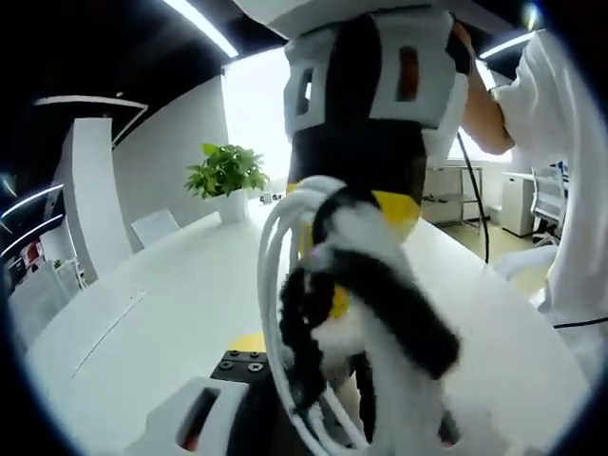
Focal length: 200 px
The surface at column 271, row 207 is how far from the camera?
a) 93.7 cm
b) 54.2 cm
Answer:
a
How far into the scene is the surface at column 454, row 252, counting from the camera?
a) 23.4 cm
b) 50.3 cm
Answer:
a
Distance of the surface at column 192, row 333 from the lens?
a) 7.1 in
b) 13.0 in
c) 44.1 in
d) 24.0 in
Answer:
a
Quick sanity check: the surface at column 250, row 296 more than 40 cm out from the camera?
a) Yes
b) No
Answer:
b
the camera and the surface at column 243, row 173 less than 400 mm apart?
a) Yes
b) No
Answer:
b
